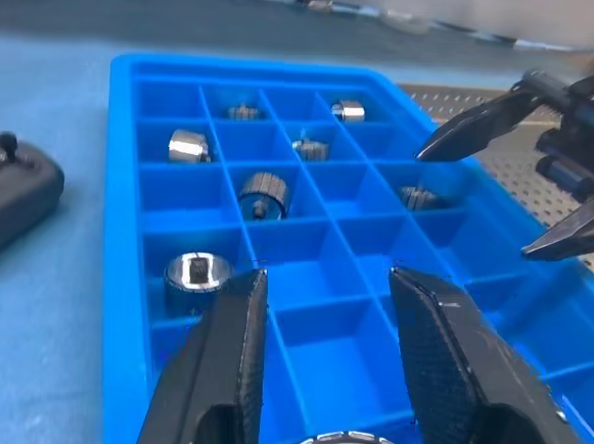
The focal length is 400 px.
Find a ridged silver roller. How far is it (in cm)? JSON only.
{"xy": [265, 196], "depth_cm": 23.9}
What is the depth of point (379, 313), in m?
0.186
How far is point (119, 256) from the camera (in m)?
0.162
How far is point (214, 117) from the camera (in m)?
0.324
